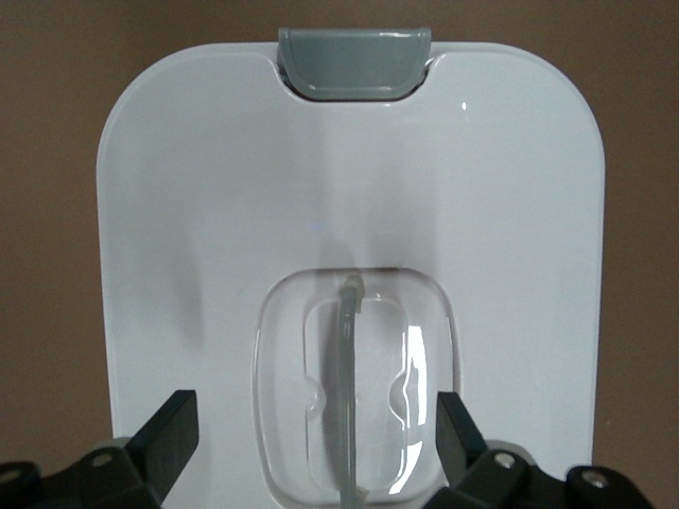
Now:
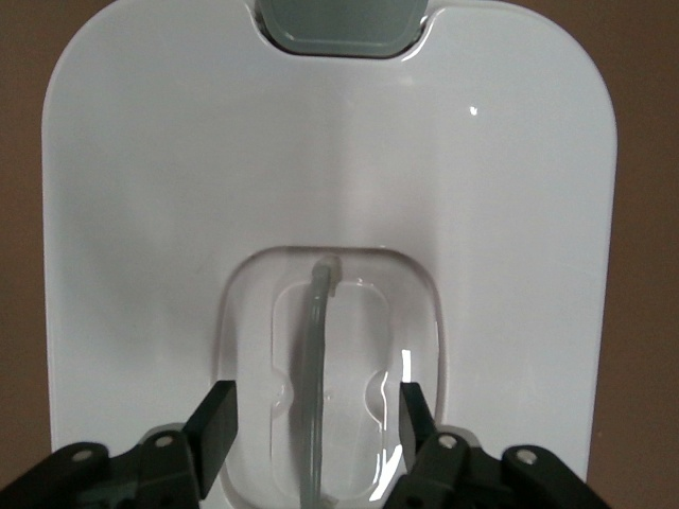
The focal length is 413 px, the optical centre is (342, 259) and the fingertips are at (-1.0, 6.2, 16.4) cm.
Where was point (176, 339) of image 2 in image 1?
[220, 354]
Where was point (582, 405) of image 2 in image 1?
[585, 398]
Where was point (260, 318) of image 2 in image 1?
[293, 333]
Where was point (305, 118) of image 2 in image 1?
[325, 157]
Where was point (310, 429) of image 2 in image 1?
[346, 431]
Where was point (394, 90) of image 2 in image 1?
[402, 128]
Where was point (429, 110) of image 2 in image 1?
[433, 144]
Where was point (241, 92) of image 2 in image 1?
[268, 137]
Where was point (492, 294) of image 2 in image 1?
[499, 301]
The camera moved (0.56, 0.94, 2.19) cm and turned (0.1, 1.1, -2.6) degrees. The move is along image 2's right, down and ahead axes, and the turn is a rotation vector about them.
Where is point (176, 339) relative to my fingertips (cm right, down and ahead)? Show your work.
In image 1: (220, 354)
Lens distortion: small
With the camera's turn undone = (220, 354) rotated by (-0.1, -1.1, 2.6) degrees = (207, 349)
Shift in x = 207 − 176 = 31 px
Pixels from centre = 207 − 342 = -135 px
Depth = (focal length × move right − pixels from centre × move ahead) / shift = (413 × 0.56 − (-135) × 2.19) / 31 = (231.28 − (-295.65)) / 31 = 526.93 / 31 = 17.0 cm
Right of the camera = (x − centre x) × depth / focal length = (176 − 342) × 17.0 / 413 = -6.8 cm
Down from the camera = (y − centre y) × depth / focal length = (339 − 259) × 17.0 / 413 = 3.3 cm
From the fingertips = (right, down, depth) − fingertips = (-6.8, 3.3, 17.0) − (-1.0, 6.2, 16.4) = (-5.8, -2.9, 0.6) cm
Would the fingertips close on that exact spot? no
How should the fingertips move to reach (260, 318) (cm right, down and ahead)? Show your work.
In image 1: (293, 333)
Lens distortion: small
With the camera's turn undone = (293, 333) rotated by (-0.1, -1.1, 2.6) degrees = (282, 331)
Shift in x = 282 − 260 = 22 px
Pixels from centre = 282 − 342 = -60 px
Depth = (focal length × move right − pixels from centre × move ahead) / shift = (413 × 0.56 − (-60) × 2.19) / 22 = (231.28 − (-131.4)) / 22 = 362.68 / 22 = 16.5 cm
Right of the camera = (x − centre x) × depth / focal length = (260 − 342) × 16.5 / 413 = -3.3 cm
Down from the camera = (y − centre y) × depth / focal length = (318 − 259) × 16.5 / 413 = 2.4 cm
From the fingertips = (right, down, depth) − fingertips = (-3.3, 2.4, 16.5) − (-1.0, 6.2, 16.4) = (-2.3, -3.8, 0.1) cm
Would the fingertips close on that exact spot? no
